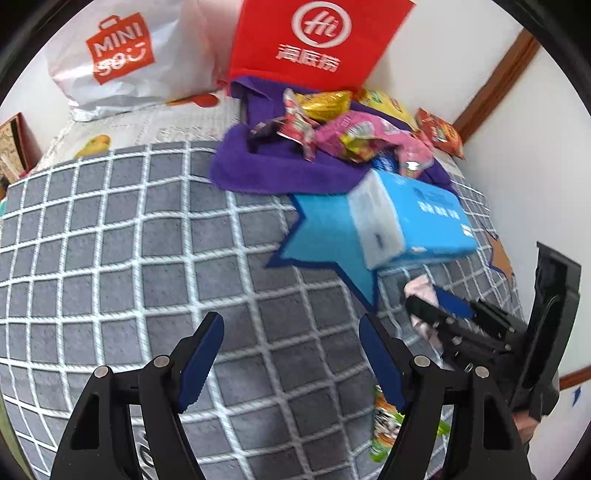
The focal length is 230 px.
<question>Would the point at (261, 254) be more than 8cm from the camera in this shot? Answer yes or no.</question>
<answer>Yes.</answer>
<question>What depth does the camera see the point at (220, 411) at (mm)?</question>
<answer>About 121mm.</answer>
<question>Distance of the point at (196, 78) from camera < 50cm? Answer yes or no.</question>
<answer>Yes.</answer>
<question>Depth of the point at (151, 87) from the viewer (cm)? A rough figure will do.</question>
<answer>About 20cm.</answer>
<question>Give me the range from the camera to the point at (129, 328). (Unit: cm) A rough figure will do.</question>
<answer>About 13cm.</answer>
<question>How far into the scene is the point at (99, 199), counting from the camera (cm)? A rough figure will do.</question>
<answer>About 15cm.</answer>
